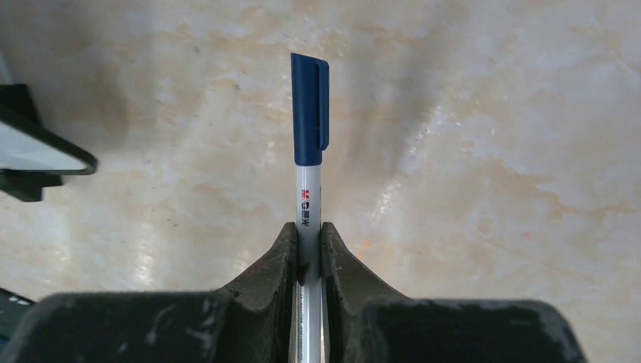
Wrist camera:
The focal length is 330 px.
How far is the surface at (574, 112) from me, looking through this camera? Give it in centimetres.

~16.1 cm.

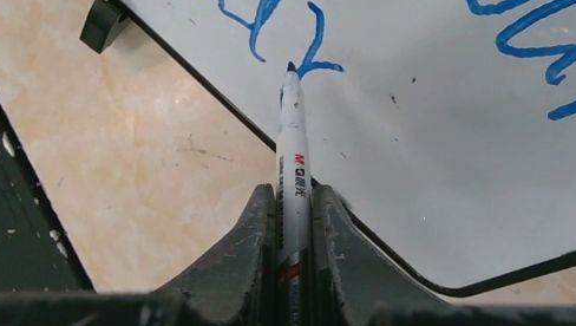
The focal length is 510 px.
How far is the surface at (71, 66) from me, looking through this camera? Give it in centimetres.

~28.9 cm.

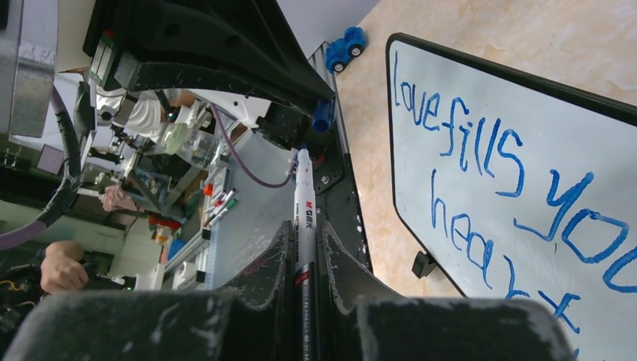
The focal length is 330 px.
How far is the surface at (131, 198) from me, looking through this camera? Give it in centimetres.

~331.7 cm.

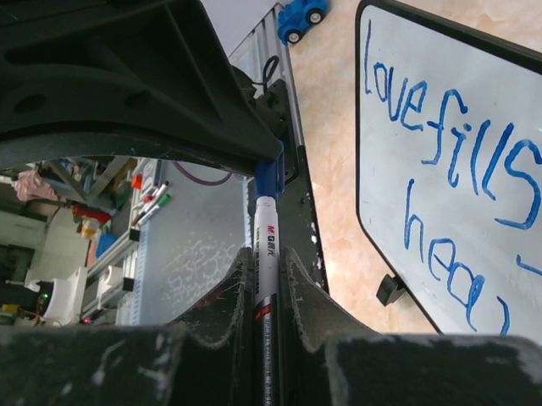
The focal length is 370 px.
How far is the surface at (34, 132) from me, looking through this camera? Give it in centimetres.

~10.7 cm.

